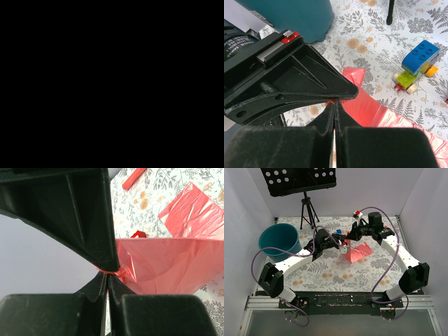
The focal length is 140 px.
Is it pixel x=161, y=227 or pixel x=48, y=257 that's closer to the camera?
Pixel x=161, y=227 is nearer the lens.
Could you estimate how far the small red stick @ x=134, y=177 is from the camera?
The depth is 0.516 m.
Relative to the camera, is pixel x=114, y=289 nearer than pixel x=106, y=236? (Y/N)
Y.
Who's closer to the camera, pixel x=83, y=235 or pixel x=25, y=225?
Pixel x=83, y=235, it seems.
